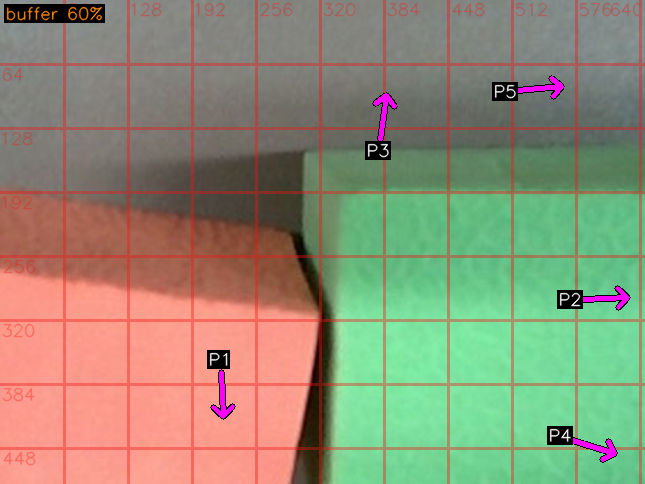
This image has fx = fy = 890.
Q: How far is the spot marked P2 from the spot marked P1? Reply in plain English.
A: The distance separating the spot marked P2 and the spot marked P1 is roughly 5.2 cm.
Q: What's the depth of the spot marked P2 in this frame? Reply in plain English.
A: The z-distance from the camera to the spot marked P2 is 11.8 cm.
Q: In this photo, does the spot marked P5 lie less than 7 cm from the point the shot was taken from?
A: No.
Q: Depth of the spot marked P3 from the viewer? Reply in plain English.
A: From where the picture was taken, the spot marked P3 is about 17.1 cm away.
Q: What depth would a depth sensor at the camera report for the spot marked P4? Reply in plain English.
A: The distance between the lens and the spot marked P4 is 12.2 cm.
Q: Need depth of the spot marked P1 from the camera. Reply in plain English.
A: The distance between the camera and the spot marked P1 comes out to 11.4 cm.
